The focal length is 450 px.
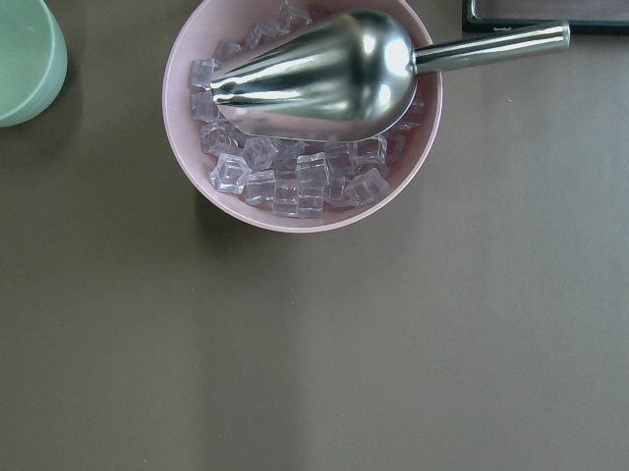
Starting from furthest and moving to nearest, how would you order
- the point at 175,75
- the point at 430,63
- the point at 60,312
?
the point at 60,312
the point at 175,75
the point at 430,63

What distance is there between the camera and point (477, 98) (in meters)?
0.409

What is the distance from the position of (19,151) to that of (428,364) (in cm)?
42.5

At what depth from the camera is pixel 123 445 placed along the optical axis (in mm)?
403

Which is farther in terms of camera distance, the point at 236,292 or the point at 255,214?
the point at 236,292

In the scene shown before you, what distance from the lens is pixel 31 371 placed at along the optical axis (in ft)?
1.352

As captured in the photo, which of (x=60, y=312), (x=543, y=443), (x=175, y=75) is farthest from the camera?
(x=60, y=312)

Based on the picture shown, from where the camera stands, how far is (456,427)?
39.0 cm

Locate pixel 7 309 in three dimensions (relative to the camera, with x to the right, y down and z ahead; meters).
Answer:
(-0.284, 0.070, 0.417)

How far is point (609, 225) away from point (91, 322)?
18.44 inches

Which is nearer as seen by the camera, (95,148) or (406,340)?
(406,340)

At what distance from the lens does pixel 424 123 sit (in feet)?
1.095

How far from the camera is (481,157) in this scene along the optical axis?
0.405 meters

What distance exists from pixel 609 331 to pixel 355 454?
0.798 feet

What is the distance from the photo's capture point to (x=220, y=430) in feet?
1.312

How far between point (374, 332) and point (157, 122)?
0.277 m

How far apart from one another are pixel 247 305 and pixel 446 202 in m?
0.200

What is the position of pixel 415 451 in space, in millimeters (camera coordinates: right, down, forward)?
(85, 187, 390)

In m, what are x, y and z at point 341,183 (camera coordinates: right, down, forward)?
(0.020, -0.039, 0.351)

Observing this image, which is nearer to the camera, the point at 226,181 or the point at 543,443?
the point at 226,181

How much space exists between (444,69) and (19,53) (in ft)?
1.292

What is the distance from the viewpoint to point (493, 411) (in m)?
0.389

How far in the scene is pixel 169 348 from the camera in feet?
1.337
